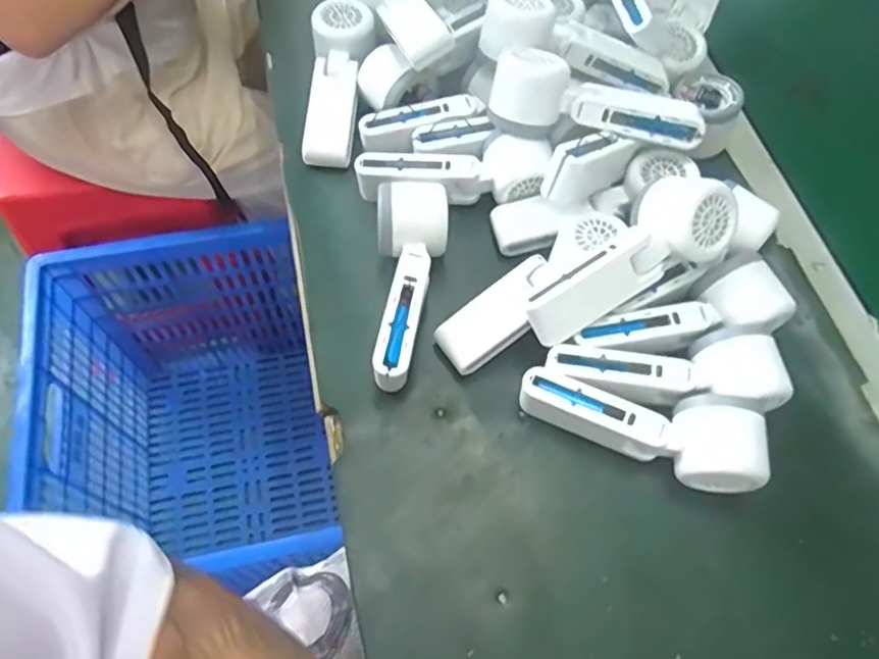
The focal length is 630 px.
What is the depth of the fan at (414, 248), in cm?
48.3
